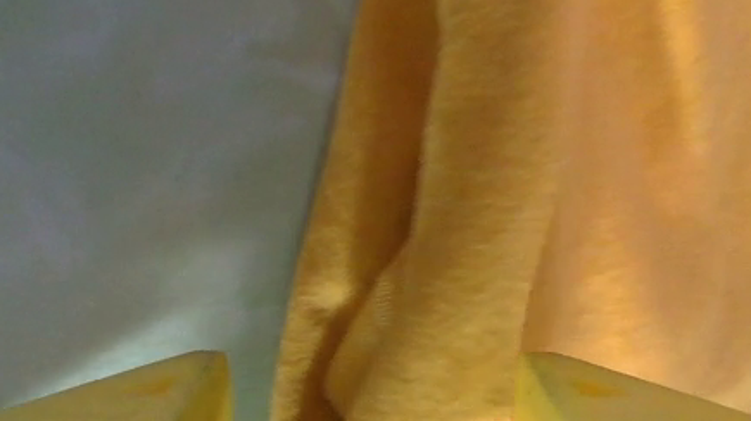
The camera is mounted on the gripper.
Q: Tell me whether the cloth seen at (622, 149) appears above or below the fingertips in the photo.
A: Above.
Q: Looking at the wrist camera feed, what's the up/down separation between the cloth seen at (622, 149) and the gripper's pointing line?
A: Up: 0.7 cm.
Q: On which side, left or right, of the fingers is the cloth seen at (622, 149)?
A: Right.
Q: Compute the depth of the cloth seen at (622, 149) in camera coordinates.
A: 12.9 cm.
